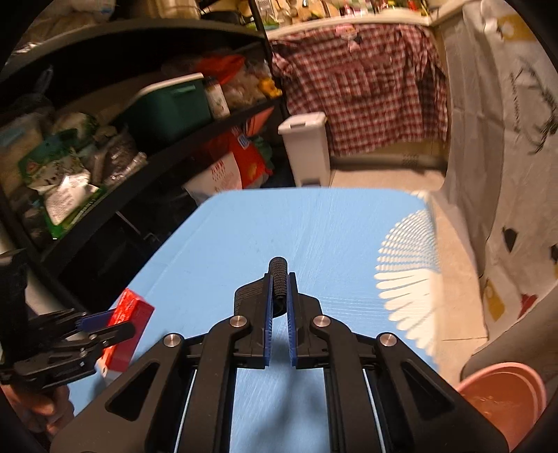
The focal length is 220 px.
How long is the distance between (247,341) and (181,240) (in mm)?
368

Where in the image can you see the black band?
(278, 275)

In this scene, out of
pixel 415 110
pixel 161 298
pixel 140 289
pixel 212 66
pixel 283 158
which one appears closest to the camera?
pixel 161 298

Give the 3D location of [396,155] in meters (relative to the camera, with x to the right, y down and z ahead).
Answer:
(0.639, -0.397, 0.992)

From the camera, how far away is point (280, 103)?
965 mm

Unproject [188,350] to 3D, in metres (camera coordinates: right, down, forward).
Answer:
(-0.033, 0.045, 0.064)

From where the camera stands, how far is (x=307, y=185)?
1019 mm

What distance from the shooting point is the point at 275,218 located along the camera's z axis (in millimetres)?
372

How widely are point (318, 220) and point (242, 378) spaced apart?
0.825ft

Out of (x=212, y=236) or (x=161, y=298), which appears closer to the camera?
(x=161, y=298)

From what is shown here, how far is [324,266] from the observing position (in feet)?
0.870

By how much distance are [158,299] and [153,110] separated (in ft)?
1.402

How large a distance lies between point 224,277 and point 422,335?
0.842 ft

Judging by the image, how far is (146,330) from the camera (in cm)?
23.6

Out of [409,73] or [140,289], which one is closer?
[140,289]

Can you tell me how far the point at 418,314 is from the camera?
0.571 feet

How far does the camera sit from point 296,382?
16.1 cm

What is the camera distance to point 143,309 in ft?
0.560
